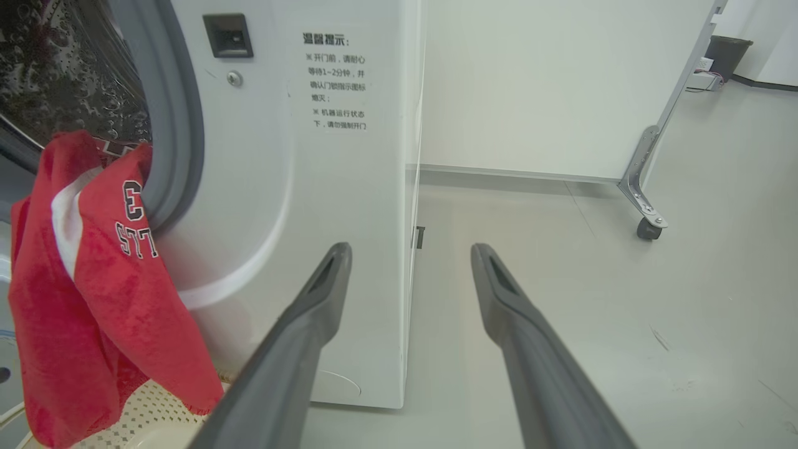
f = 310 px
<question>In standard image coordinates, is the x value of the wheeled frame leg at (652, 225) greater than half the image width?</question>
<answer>Yes.</answer>
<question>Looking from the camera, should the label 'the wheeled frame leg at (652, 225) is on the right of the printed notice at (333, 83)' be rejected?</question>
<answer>No.</answer>
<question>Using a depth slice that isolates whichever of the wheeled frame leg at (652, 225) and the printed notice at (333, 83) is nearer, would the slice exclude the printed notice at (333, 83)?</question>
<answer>No.</answer>
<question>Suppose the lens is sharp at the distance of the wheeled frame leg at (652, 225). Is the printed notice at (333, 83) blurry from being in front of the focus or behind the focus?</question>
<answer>In front of the focus.</answer>
